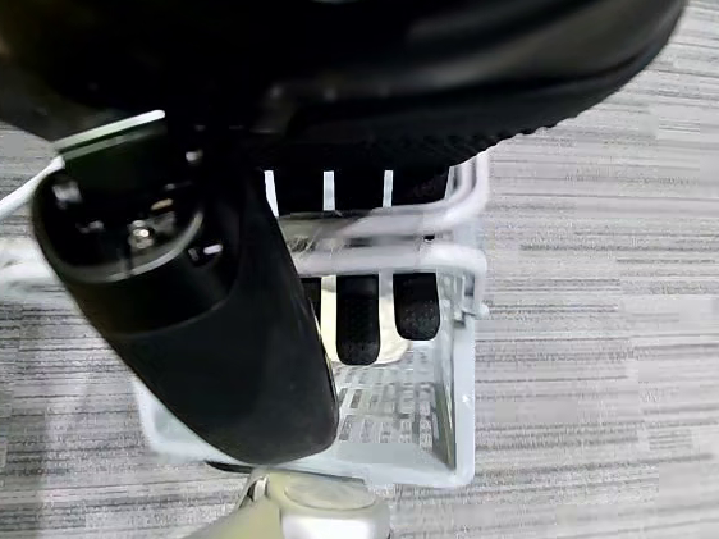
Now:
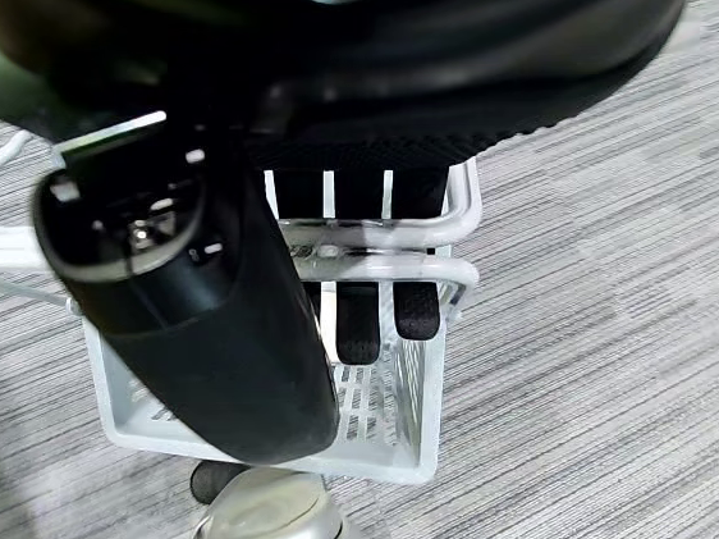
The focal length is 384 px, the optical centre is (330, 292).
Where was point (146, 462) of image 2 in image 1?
hidden
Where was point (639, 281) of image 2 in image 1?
[669, 416]
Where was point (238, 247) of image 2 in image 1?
on the gripper
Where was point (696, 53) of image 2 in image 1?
out of view
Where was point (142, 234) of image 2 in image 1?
on the gripper
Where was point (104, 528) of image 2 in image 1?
[109, 449]
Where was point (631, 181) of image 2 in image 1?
[694, 322]
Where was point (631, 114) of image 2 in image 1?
[715, 261]
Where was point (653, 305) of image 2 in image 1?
[673, 443]
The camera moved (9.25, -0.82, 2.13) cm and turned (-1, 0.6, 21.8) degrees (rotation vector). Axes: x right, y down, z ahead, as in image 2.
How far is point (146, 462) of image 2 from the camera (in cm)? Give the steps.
In image 1: hidden, so can't triangulate
Depth by eye ~ 54.0 cm
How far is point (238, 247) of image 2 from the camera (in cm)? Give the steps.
In image 1: it moves with the camera, so can't triangulate
Depth by eye ~ 5.0 cm
